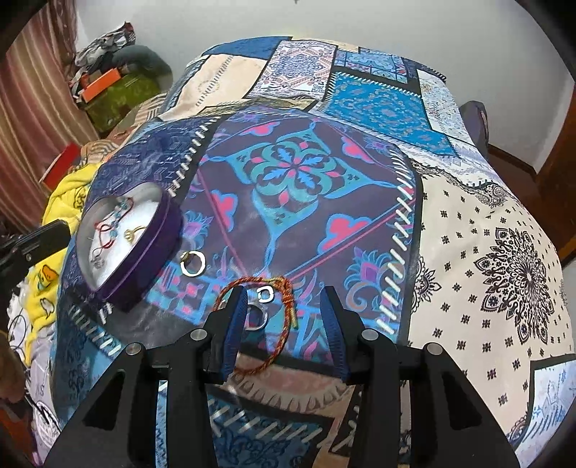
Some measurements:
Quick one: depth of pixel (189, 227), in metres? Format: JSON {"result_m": 0.169}
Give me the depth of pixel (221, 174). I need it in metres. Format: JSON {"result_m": 0.179}
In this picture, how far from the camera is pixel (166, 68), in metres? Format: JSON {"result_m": 1.079}
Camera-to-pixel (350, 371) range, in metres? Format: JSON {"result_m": 0.062}
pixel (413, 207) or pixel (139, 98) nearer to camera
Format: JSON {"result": "pixel (413, 207)"}
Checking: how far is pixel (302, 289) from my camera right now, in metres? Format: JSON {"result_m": 0.145}
